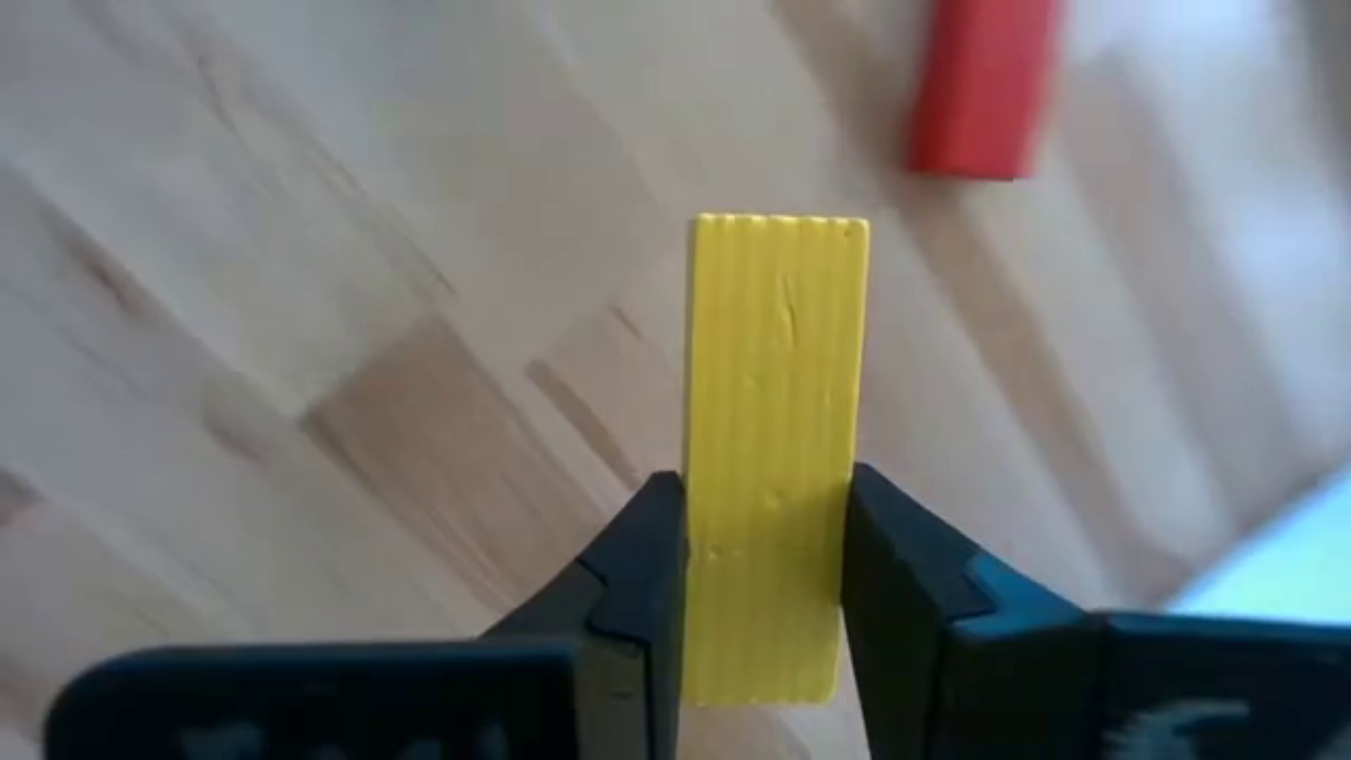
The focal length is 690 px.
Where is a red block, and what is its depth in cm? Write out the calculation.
Location: (993, 43)
Endpoints: (923, 72), (1045, 97)
Span in pixels = √((1045 - 923)² + (97 - 72)²) = 125 px
Physical span ≈ 2.8 cm
Depth = focal length × physical span / span in pixels = 690 × 2.8 / 125 = 15.5 cm
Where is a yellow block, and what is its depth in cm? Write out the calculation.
Location: (782, 264)
Endpoints: (756, 700), (781, 218)
Span in pixels = √((781 - 756)² + (700 - 218)²) = 483 px
Physical span ≈ 6.3 cm
Depth = focal length × physical span / span in pixels = 690 × 6.3 / 483 = 9.0 cm
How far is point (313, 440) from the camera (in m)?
0.154
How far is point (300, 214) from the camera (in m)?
0.142
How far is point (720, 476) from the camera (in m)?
0.087
